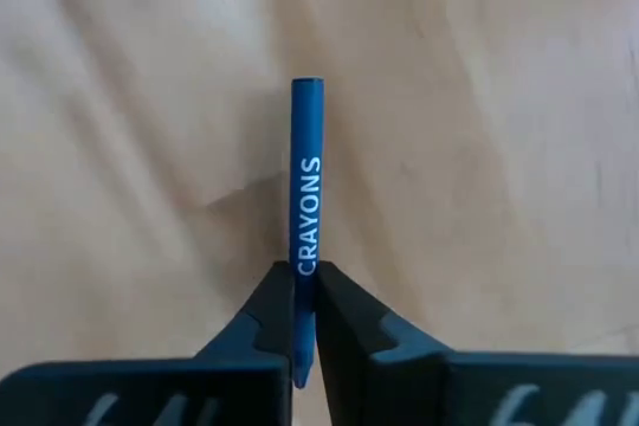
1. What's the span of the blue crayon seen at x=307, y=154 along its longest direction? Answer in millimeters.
~83 mm
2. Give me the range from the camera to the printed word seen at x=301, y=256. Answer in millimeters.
~97 mm
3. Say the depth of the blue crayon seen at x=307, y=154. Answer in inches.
~3.5 in
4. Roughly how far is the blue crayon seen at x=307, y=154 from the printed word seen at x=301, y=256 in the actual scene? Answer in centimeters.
~2.6 cm
